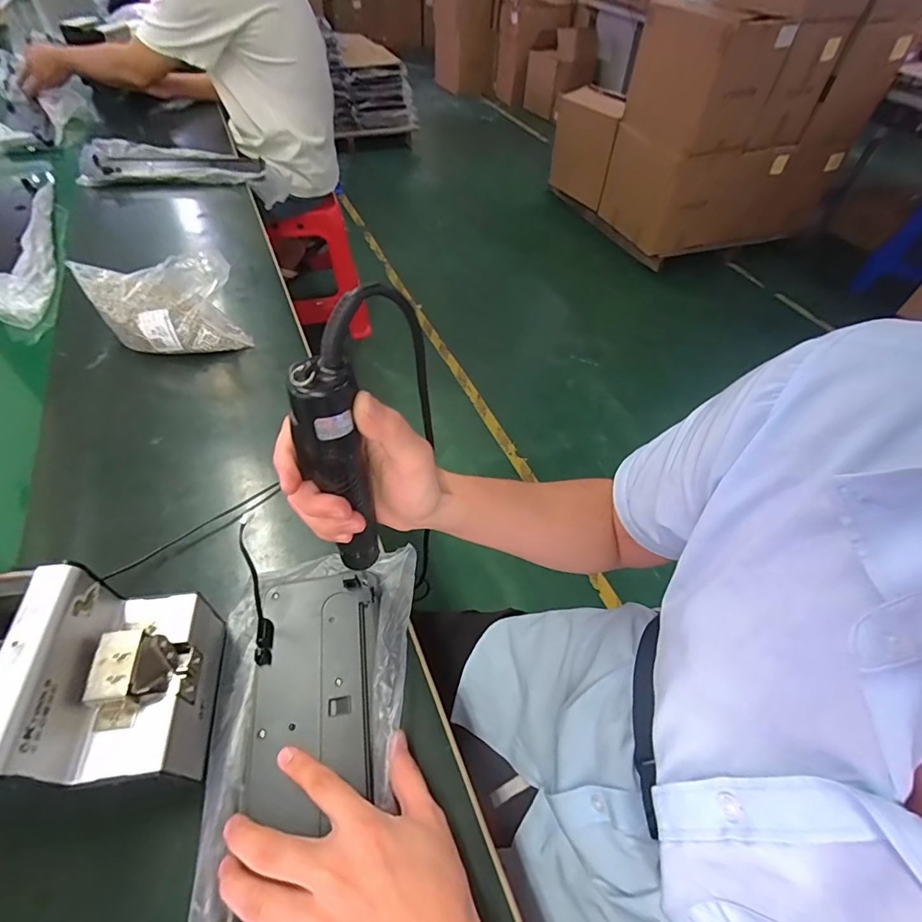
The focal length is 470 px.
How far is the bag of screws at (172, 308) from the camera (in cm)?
65.6
